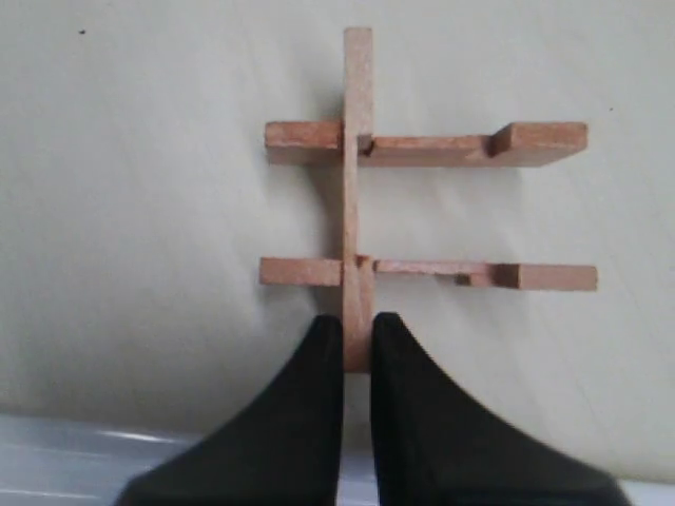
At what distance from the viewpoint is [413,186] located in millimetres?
148

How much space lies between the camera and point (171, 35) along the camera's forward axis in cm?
13.8

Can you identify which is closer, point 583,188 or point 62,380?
point 62,380

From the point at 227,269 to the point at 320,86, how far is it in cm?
5.7

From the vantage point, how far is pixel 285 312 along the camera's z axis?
0.134m

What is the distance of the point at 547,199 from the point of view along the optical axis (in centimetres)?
15.7

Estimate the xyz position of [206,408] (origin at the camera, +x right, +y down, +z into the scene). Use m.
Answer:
(-0.031, 0.043, 0.126)

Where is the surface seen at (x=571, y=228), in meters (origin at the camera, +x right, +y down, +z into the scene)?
(0.071, -0.001, 0.158)

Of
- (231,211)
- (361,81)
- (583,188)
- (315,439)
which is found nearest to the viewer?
(315,439)

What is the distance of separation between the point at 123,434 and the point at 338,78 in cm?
10.6

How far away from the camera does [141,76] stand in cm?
13.5

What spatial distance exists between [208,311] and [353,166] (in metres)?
0.052

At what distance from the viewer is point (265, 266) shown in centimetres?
11.0

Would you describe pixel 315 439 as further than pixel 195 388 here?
No

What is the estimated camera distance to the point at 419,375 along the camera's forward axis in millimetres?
87

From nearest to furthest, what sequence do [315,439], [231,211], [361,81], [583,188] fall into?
[315,439] → [361,81] → [231,211] → [583,188]

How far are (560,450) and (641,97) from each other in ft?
0.374

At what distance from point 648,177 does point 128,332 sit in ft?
0.525

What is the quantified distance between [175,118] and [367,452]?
3.88 inches

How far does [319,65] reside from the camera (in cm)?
14.6

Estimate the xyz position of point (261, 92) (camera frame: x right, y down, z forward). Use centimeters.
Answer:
(-2.0, -3.8, 14.1)

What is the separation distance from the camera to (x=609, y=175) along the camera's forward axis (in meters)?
0.164

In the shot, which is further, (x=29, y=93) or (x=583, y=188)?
(x=583, y=188)
